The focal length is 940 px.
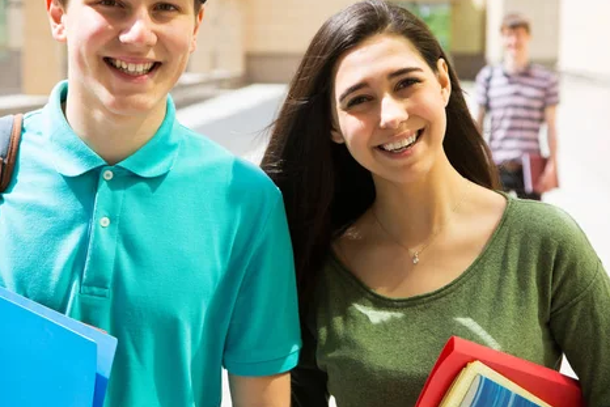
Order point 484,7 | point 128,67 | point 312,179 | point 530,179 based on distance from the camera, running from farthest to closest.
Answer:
point 484,7, point 530,179, point 312,179, point 128,67

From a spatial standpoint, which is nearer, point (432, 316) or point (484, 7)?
point (432, 316)

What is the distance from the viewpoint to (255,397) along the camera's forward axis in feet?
6.71

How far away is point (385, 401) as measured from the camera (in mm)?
2061

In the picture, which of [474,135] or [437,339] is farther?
[474,135]

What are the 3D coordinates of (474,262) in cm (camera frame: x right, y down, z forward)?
(38, 13, 211)

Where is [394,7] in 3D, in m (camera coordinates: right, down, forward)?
(0.22, -0.48, 2.28)

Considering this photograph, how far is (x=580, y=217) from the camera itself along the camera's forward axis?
10.2m

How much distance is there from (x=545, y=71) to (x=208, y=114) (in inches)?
558

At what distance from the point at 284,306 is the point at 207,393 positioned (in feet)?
0.82

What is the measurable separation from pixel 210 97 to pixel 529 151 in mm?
19825

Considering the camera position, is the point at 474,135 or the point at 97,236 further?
the point at 474,135

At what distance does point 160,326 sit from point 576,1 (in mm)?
15058

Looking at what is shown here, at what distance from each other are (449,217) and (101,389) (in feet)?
3.09

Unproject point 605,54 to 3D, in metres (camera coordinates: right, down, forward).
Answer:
(4.29, -2.13, 13.39)

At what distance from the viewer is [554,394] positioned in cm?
196

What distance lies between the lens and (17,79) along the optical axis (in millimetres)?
32389

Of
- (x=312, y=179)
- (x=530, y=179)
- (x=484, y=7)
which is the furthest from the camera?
(x=484, y=7)

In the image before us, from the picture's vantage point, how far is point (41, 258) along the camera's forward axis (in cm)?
188

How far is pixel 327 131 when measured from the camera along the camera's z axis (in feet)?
7.79

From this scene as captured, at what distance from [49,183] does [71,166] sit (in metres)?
0.06

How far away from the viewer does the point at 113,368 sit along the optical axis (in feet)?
6.20

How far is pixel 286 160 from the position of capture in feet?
7.92
